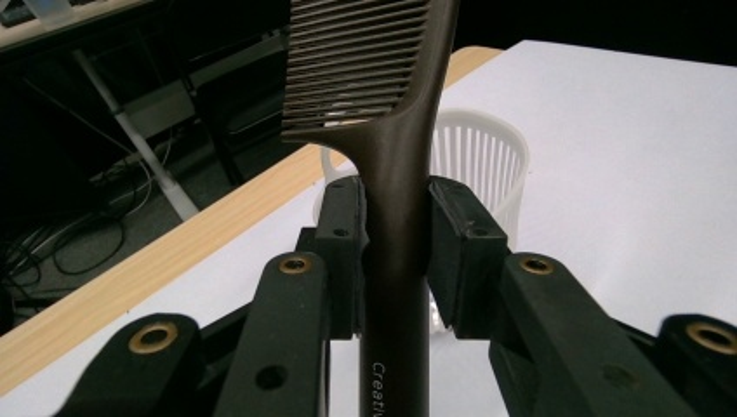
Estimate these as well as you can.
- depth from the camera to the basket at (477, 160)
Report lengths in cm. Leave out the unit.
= 27.3
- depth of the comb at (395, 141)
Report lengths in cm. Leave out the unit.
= 9.9
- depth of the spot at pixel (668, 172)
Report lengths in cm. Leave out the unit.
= 31.1
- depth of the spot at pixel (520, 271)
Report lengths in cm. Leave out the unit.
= 7.2
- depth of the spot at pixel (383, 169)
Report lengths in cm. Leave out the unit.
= 9.9
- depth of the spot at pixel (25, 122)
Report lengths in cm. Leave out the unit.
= 114.8
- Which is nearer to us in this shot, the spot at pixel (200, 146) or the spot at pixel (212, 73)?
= spot at pixel (212, 73)
